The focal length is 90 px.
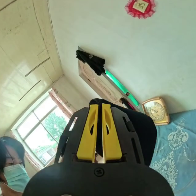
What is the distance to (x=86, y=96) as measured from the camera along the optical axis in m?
3.615

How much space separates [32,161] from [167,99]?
4.937m

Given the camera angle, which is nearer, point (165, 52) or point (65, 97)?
point (165, 52)

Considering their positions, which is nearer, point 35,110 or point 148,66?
point 148,66

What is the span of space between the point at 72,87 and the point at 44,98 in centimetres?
150.4

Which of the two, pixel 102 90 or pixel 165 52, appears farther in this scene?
pixel 102 90

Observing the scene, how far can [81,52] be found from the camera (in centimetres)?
154.8

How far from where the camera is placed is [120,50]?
100.0 cm

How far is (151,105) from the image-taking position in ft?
3.668

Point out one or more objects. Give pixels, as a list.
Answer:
- pants [141, 131]

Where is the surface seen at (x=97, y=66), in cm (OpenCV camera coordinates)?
(-0.7, -53.9, 144.6)

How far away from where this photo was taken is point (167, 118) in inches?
34.64

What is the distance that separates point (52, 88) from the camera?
3669 millimetres

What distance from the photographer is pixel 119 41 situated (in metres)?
0.907

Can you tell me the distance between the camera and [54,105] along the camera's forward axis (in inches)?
147.15

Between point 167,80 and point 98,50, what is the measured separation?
42.58 inches

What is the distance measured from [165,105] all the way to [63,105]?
363.9cm

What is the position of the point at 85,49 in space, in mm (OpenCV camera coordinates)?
(-239, -931, 1501)
